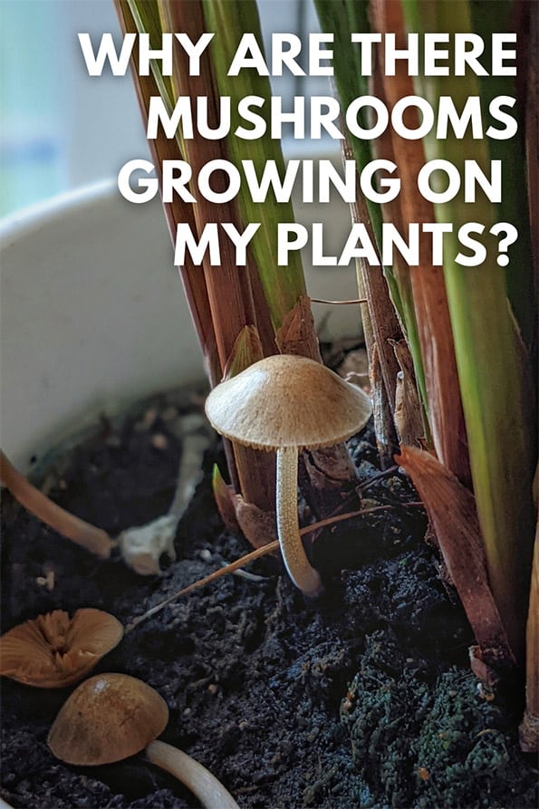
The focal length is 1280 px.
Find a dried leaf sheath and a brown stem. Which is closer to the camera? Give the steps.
Dried leaf sheath: pixel (459, 549), depth ~ 20.3 cm
Brown stem: pixel (253, 556), depth ~ 23.8 cm
Compare the depths: 20.3 < 23.8
Closer: dried leaf sheath
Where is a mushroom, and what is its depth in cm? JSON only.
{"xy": [289, 428], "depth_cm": 20.3}
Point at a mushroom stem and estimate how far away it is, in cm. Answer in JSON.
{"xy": [292, 524], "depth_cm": 22.5}
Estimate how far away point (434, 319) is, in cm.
19.2
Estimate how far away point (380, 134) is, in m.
0.190
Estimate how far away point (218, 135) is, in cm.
21.4
